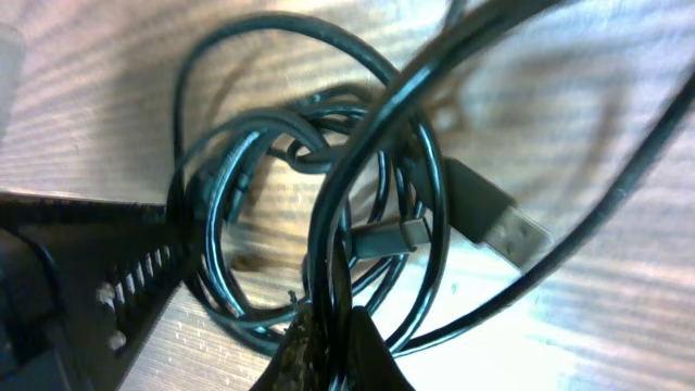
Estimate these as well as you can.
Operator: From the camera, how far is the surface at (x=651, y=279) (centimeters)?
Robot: 12.1
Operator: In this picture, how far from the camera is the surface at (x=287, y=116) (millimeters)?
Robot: 138
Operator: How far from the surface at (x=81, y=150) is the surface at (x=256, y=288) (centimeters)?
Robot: 13.9
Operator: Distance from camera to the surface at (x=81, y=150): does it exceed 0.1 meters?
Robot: yes
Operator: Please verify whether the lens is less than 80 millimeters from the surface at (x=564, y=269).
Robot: no
